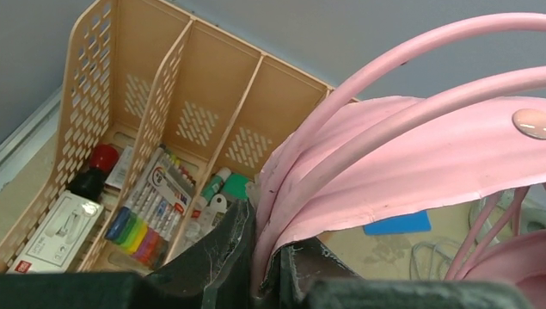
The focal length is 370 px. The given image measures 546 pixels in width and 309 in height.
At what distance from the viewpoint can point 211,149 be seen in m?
0.561

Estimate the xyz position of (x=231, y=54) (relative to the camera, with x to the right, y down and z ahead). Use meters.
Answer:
(-0.044, -0.108, 0.399)

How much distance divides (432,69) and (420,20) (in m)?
0.112

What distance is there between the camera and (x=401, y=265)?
0.654 metres

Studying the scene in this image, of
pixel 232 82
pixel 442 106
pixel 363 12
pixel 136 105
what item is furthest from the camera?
pixel 363 12

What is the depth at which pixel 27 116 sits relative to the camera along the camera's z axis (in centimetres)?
58.6

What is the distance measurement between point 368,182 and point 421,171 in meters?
0.014

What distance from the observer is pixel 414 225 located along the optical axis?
0.704 meters

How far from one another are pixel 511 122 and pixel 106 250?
0.507 meters

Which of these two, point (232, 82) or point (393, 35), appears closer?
point (232, 82)

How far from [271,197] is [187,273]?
3.4 cm

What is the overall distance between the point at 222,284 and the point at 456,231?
0.783 metres

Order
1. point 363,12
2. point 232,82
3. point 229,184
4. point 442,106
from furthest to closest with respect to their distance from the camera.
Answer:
point 363,12 → point 229,184 → point 232,82 → point 442,106

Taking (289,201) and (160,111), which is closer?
(289,201)

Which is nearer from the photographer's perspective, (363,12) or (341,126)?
(341,126)

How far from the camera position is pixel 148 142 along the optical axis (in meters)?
0.447

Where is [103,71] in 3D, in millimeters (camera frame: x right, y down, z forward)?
(-199, -97, 439)

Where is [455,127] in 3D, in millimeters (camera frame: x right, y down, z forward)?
(49, -7, 97)

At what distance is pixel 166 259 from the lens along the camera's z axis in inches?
18.56

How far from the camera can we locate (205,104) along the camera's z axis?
48.2 centimetres

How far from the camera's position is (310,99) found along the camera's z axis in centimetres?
42.2

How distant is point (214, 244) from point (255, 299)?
0.069ft

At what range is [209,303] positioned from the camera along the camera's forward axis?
61mm
